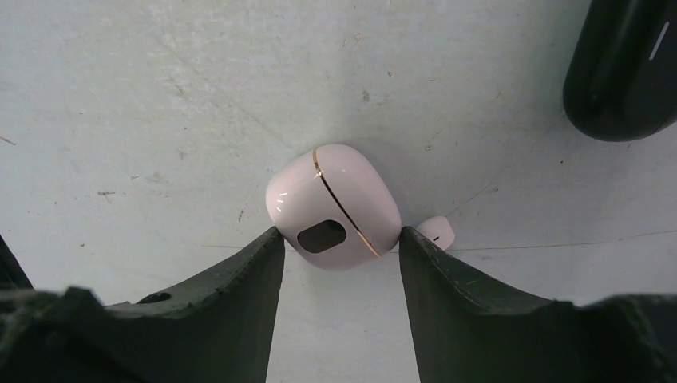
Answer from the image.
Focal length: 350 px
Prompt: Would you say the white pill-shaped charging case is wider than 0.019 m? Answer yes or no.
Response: Yes

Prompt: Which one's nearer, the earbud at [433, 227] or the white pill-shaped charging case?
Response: Should be the white pill-shaped charging case.

